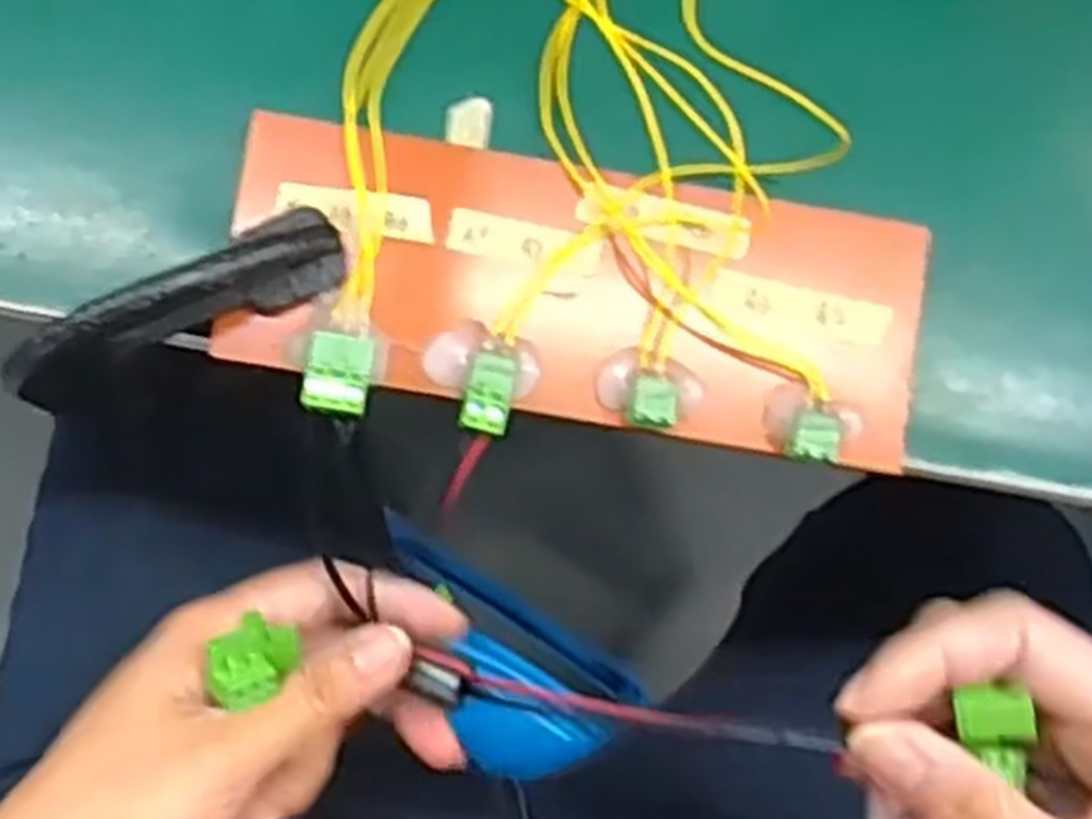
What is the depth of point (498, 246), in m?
0.320
